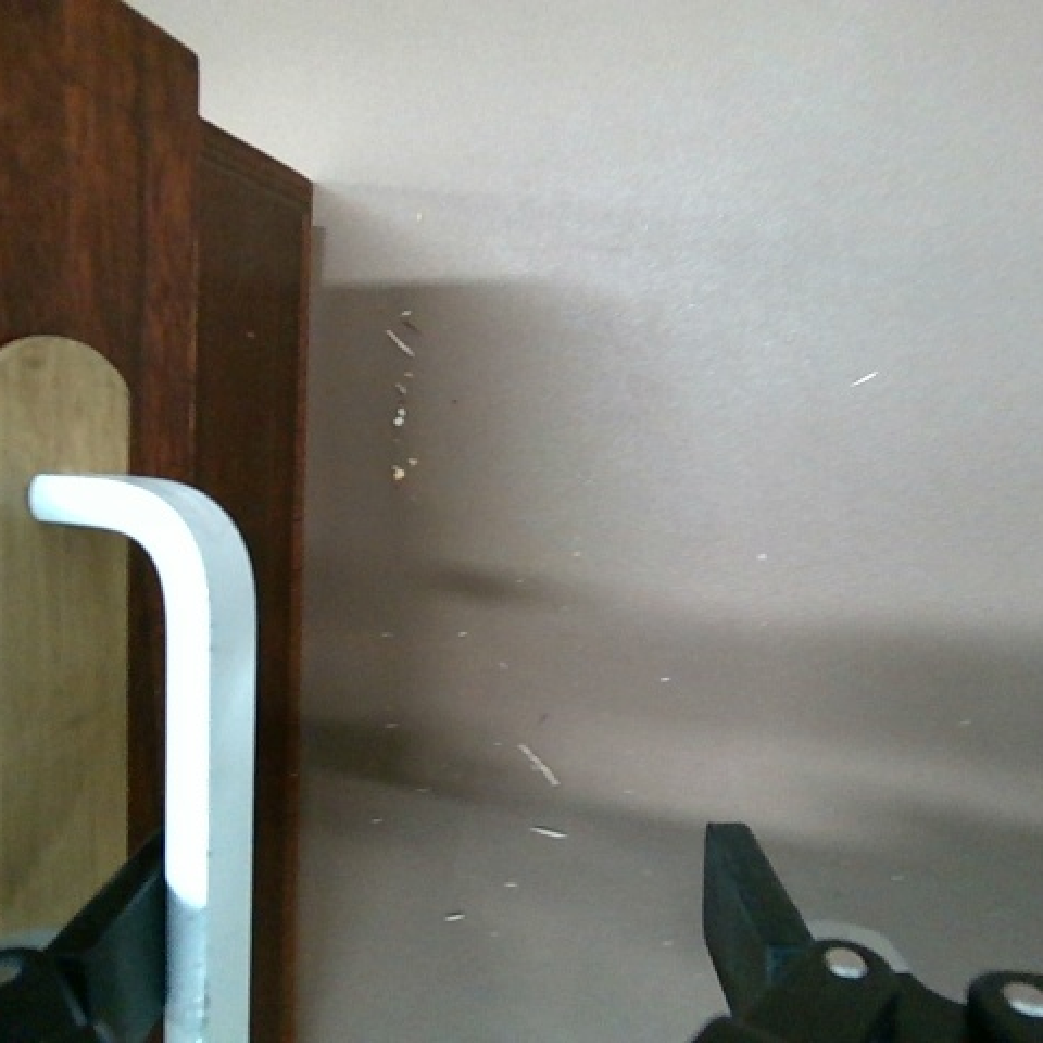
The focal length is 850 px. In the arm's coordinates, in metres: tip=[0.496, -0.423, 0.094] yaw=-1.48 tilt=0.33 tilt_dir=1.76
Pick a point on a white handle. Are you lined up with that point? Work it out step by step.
White handle: at (192, 542)
Where the gripper would land: (590, 691)
Gap right in the image ~ -0.023 m
Gap up in the image ~ 0.066 m
Image right, in the arm's axes = (cos(yaw), sin(yaw)) = (cos(-1.48), sin(-1.48)) = (0.091, -0.996)
Image up, in the arm's axes = (-sin(yaw), cos(yaw)) = (0.996, 0.091)
Move = gap right * image right + gap up * image up = -0.023 * (0.091, -0.996) + 0.066 * (0.996, 0.091) = (0.064, 0.029) m
New position = tip + move = (0.496, -0.423) + (0.064, 0.029) = (0.560, -0.394) m
Distance to move = sqrt(0.064**2 + 0.029**2) = 0.070 m
Lined up (within 0.02 m)? 0.070 >= 0.02, so no
